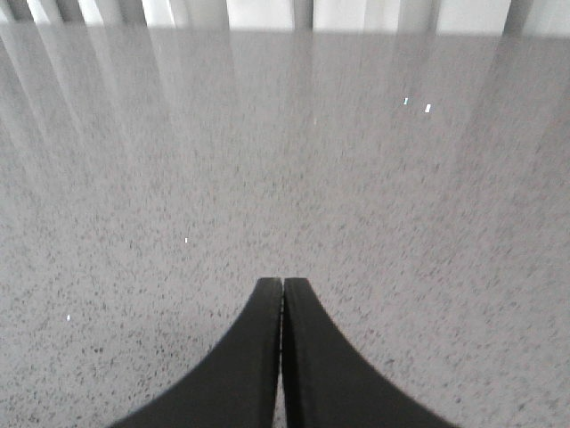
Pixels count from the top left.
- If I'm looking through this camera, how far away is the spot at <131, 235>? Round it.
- Roughly 37 cm from the viewpoint.
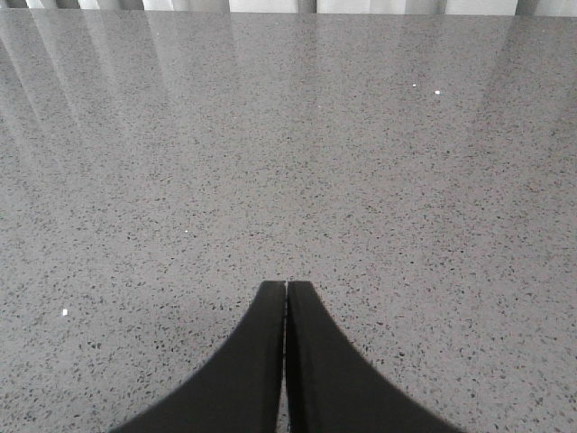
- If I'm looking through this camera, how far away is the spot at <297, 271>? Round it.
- Roughly 33 cm from the viewpoint.
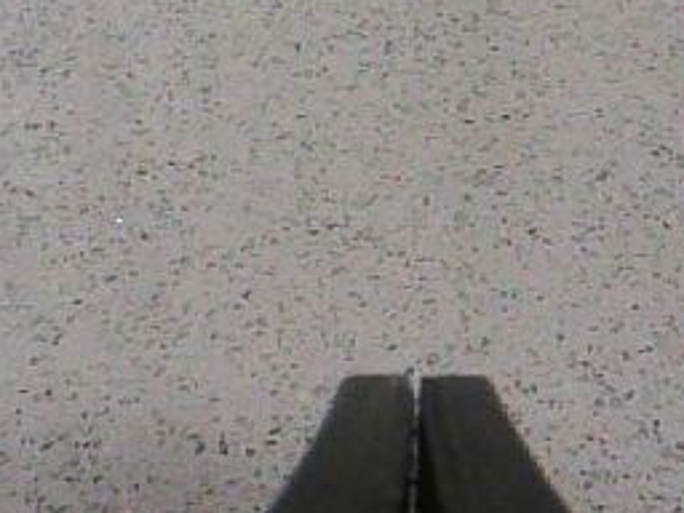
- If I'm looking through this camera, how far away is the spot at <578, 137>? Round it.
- Roughly 37 cm from the viewpoint.
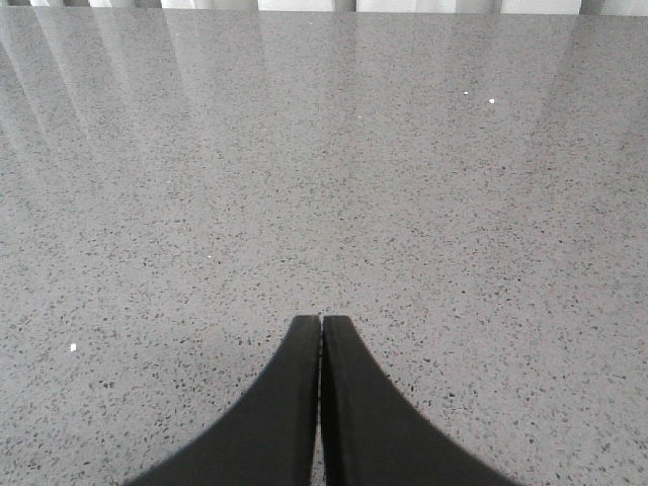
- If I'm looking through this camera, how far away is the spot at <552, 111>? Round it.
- Roughly 48 cm from the viewpoint.
